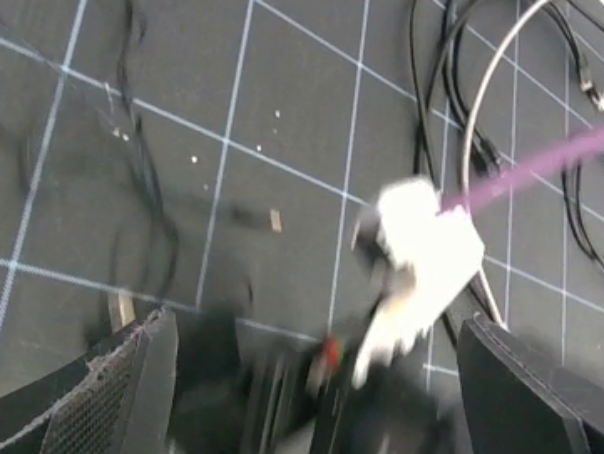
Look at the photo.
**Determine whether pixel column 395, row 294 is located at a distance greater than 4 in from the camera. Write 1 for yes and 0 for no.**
1

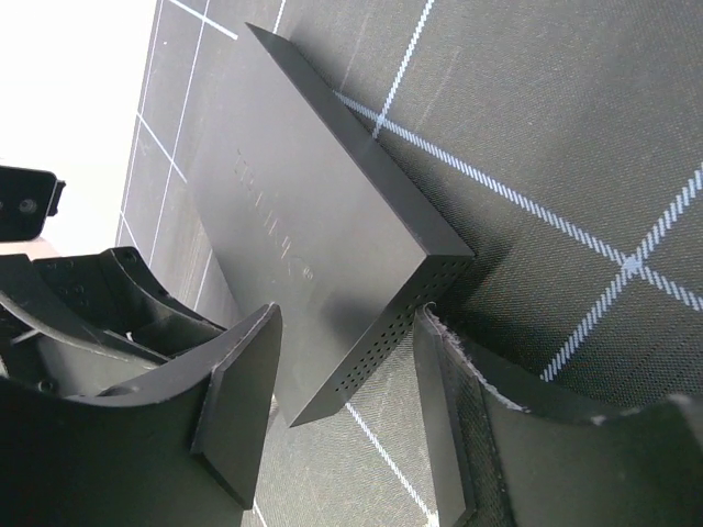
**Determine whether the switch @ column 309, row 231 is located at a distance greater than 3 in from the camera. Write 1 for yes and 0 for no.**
1

